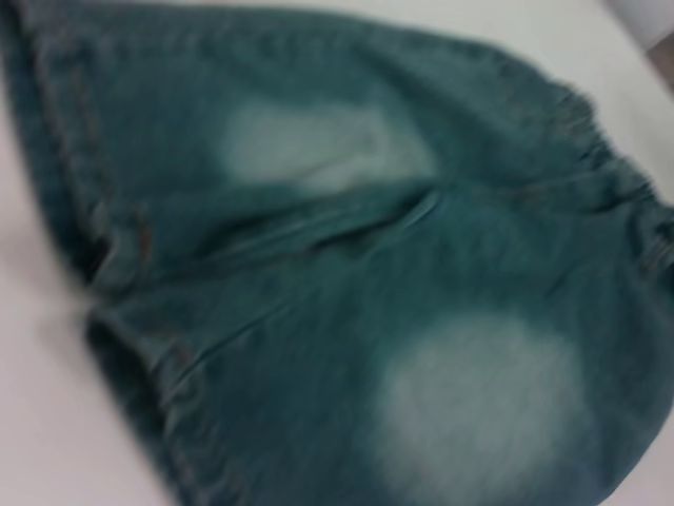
Say the depth of the point at 331,230. Answer in millimeters. A rough figure will do. Don't use digits.
Answer:
Three hundred twenty-two millimetres.
Guess how far the point at 315,209 is from the lens. Answer in millimeters. A rough figure will do. Don't use digits.
Answer:
Three hundred twenty-three millimetres.
distance camera the point at 20,432
Answer in millimeters. A rough figure will do. Don't use digits.
Answer:
Two hundred seventeen millimetres.
What's the distance between the point at 331,230 and the point at 549,373, in millimeters? A rough figure will do. Don't use digits.
Answer:
One hundred seventy-three millimetres.
Looking at this photo, what's the depth of the point at 98,106, in millimeters? A rough figure will do. Don't use digits.
Answer:
Two hundred ninety-nine millimetres.
What's the depth of the point at 212,393 in this frame, in millimeters? A rough figure will do. Don't use digits.
Answer:
Two hundred fifty-two millimetres.
How far away does the point at 549,373 sit from the point where this was shot, in millimeters? A rough figure will do. Don't use digits.
Answer:
Three hundred ninety-four millimetres.
Tell me the distance between the camera and the point at 569,404. Answer in millimeters. A rough figure will do. Don't use digits.
Answer:
Three hundred ninety-one millimetres.
